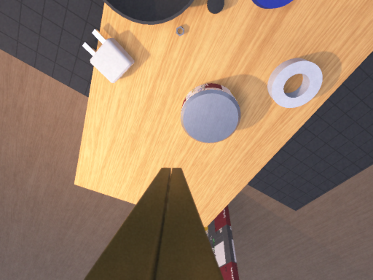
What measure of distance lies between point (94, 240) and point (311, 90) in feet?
7.723

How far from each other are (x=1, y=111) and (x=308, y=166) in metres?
1.618

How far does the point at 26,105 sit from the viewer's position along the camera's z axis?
1.131m

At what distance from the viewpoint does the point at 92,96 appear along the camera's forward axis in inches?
11.41

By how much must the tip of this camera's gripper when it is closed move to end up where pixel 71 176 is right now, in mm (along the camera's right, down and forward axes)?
(-882, 260, 1332)

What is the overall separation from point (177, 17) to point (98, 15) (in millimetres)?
98

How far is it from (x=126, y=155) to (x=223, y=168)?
18.5cm

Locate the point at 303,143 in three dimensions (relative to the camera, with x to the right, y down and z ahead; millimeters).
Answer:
(198, 7, 317)

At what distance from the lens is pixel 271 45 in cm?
23.7

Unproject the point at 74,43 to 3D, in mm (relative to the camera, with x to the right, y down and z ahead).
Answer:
(-150, -129, 250)

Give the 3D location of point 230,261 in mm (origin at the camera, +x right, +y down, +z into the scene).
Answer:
(215, 593, 912)

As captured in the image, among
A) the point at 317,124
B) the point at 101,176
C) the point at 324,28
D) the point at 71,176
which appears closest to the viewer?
the point at 324,28

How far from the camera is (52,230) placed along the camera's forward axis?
6.260ft

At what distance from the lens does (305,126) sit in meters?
0.299

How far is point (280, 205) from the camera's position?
1504mm

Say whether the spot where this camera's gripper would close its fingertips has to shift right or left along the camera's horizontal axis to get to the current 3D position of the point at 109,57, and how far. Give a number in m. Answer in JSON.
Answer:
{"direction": "left", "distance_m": 0.088}

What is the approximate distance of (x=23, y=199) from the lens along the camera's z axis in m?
1.657

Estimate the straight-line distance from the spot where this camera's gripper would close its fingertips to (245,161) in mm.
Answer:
254

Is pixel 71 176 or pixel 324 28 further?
pixel 71 176

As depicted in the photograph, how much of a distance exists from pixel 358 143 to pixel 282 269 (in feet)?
7.950

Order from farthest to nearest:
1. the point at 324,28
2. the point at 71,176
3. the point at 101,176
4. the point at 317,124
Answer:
the point at 71,176
the point at 101,176
the point at 317,124
the point at 324,28

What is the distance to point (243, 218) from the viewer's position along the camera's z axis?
5.317ft

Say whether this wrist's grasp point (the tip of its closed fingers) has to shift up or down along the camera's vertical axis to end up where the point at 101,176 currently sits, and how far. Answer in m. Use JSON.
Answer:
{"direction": "down", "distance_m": 0.055}

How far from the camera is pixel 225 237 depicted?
1025mm

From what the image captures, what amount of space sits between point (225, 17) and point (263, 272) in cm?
271.0

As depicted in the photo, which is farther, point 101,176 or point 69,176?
point 69,176

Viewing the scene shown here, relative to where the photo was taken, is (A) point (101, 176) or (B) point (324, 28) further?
(A) point (101, 176)
